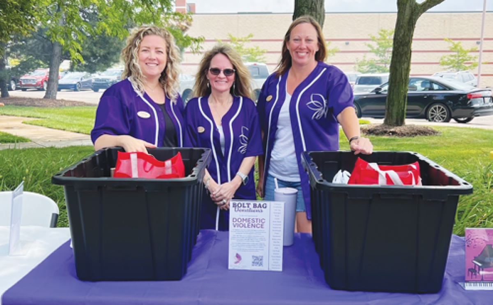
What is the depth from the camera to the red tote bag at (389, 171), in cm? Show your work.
Edges: (352, 171), (419, 172)
Physical size parallel to the image plane ≈ 21.2 cm
Size in pixels = sqrt((419 - 352)^2 + (172 - 171)^2) = 67 px
Focal length ≈ 440 px
Depth = focal length * physical size / size in pixels = 440 * 21.2 / 67 = 139.2 cm
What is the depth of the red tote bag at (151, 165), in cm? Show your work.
Edges: (115, 165), (184, 165)
Physical size parallel to the image plane ≈ 23.1 cm
Size in pixels = 184 - 115 = 69 px
Depth = focal length * physical size / size in pixels = 440 * 23.1 / 69 = 147.3 cm
